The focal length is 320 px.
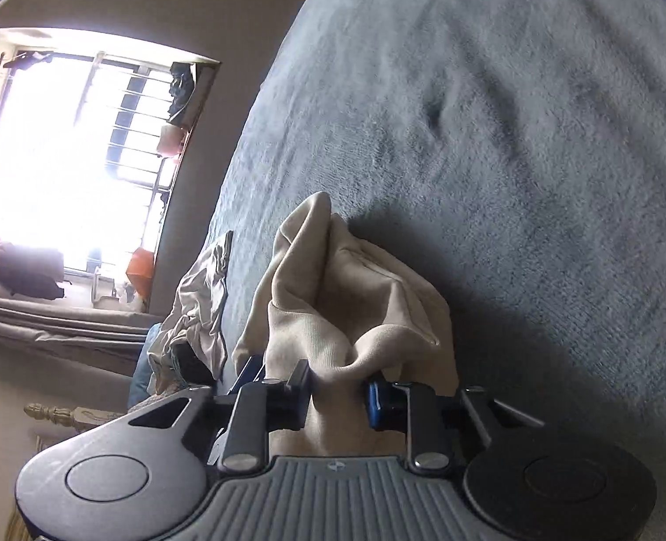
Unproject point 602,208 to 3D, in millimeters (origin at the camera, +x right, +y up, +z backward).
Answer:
(127, 32, -116)

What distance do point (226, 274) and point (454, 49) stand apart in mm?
574

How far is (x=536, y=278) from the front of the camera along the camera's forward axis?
144mm

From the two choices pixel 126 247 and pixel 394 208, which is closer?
pixel 394 208

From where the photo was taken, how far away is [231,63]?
1.239 metres

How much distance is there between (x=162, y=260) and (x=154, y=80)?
1.162 meters

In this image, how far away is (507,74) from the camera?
0.169m

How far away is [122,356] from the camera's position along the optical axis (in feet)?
4.518

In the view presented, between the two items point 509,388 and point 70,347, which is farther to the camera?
point 70,347

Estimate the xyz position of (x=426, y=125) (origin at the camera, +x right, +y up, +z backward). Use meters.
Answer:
(0.072, 0.113, -0.231)

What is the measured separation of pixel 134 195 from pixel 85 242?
20.37 inches

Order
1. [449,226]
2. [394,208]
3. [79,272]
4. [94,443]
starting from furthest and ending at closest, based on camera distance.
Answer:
1. [79,272]
2. [394,208]
3. [449,226]
4. [94,443]

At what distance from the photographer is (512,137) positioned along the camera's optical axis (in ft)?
0.544

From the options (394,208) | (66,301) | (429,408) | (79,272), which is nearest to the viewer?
(429,408)

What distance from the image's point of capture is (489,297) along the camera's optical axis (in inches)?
6.58

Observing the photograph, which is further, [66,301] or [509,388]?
[66,301]

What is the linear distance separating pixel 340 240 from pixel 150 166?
211.3 centimetres

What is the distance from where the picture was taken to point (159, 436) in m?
0.059

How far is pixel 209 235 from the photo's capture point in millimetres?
924

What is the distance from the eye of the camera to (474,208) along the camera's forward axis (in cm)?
18.5

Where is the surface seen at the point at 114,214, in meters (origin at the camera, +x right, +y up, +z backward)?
(-1.485, 0.406, -1.866)

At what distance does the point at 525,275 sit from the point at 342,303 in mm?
104

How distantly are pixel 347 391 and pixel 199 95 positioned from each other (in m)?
1.644
